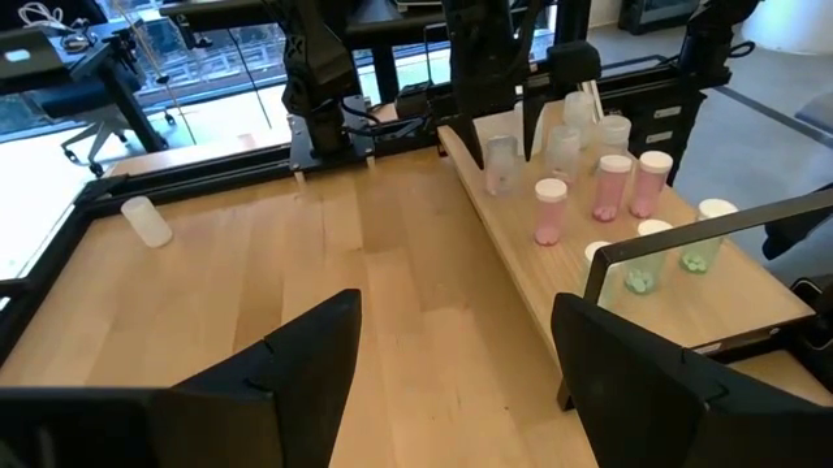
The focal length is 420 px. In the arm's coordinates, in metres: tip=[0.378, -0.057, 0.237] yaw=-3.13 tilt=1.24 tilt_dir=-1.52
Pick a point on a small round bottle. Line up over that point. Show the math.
Small round bottle: at (551, 187)
Going straight down, the gripper lands: below the picture
Offset right in the picture ≈ 0.091 m
Offset up in the picture ≈ 0.242 m
Picture right, in the arm's axes = (cos(yaw), sin(yaw)) = (cos(-3.13), sin(-3.13)) = (-1.000, -0.012)
Picture up, in the arm's axes = (-sin(yaw), cos(yaw)) = (0.012, -1.000)
Move = offset right · picture right + offset up · picture up = 0.091 · (-1.000, -0.012) + 0.242 · (0.012, -1.000) = (-0.088, -0.243) m
New position = tip + move = (0.378, -0.057) + (-0.088, -0.243) = (0.290, -0.300) m
Length of the move = √((-0.088)² + (-0.243)²) = 0.258 m
Lined up to begin with (within 0.02 m)? 0.258 ≥ 0.02, so no
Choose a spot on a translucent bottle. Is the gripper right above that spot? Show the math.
Translucent bottle: at (614, 164)
Going straight down, the gripper lands: below the picture
Offset right in the picture ≈ 0.152 m
Offset up in the picture ≈ 0.261 m
Picture right, in the arm's axes = (cos(yaw), sin(yaw)) = (cos(-3.13), sin(-3.13)) = (-1.000, -0.012)
Picture up, in the arm's axes = (-sin(yaw), cos(yaw)) = (0.012, -1.000)
Move = offset right · picture right + offset up · picture up = 0.152 · (-1.000, -0.012) + 0.261 · (0.012, -1.000) = (-0.149, -0.263) m
New position = tip + move = (0.378, -0.057) + (-0.149, -0.263) = (0.229, -0.320) m
Length of the move = √((-0.149)² + (-0.263)²) = 0.302 m
Lined up (within 0.02 m)? 0.302 ≥ 0.02, so no
